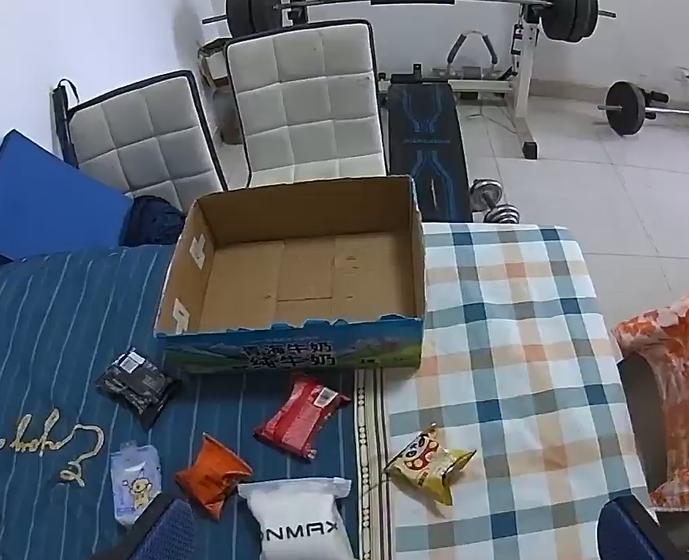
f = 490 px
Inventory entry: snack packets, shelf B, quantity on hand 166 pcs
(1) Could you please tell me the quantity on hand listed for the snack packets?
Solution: 166 pcs
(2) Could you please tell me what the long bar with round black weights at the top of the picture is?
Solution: A barbell
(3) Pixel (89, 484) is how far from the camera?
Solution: Depth: 56.5 centimeters.
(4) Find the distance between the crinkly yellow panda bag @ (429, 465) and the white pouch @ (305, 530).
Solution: It's about 15.5 centimeters.
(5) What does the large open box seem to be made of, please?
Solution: It seems to be made of cardboard.
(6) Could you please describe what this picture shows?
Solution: An open, empty box and several small packets sit on striped and checked fabric, with chairs and weightlifting equipment behind them.
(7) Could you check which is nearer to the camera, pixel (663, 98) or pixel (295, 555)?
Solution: Going with pixel (295, 555).
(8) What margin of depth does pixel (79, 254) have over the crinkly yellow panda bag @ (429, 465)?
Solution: 33.3 centimeters behind.
